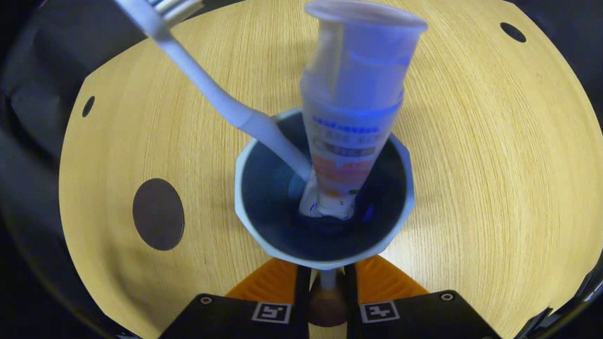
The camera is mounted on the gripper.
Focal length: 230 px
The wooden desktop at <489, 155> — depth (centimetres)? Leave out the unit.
17.0
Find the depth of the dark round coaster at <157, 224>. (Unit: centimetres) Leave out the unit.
22.6
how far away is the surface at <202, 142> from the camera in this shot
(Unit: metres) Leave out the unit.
0.229
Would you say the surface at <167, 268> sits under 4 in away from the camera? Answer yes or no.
No.
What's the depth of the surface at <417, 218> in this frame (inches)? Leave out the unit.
7.0
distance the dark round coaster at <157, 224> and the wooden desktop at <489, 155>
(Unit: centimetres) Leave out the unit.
37.9
